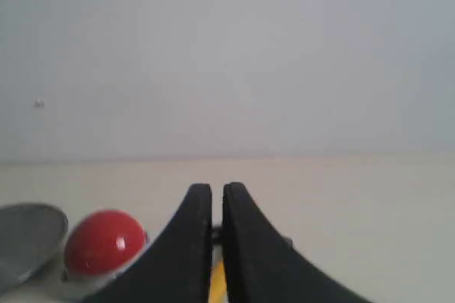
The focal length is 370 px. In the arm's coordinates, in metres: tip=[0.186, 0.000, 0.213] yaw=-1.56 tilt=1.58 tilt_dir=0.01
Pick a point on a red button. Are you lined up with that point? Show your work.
Red button: pixel (104, 242)
Spot straight below the gripper: below the image
Error right in the image ~ -0.136 m
Error up in the image ~ 0.230 m
Image right, in the arm's axes = (cos(yaw), sin(yaw)) = (cos(-1.56), sin(-1.56)) = (0.011, -1.000)
Image up, in the arm's axes = (-sin(yaw), cos(yaw)) = (1.000, 0.011)
Move = error right * image right + error up * image up = -0.136 * (0.011, -1.000) + 0.230 * (1.000, 0.011) = (0.229, 0.139) m
Target = tip + move = (0.186, 0.000) + (0.229, 0.139) = (0.415, 0.139) m
Length of the move = sqrt(0.229**2 + 0.139**2) = 0.268 m
Lined up (within 0.02 m)? 0.268 >= 0.02, so no
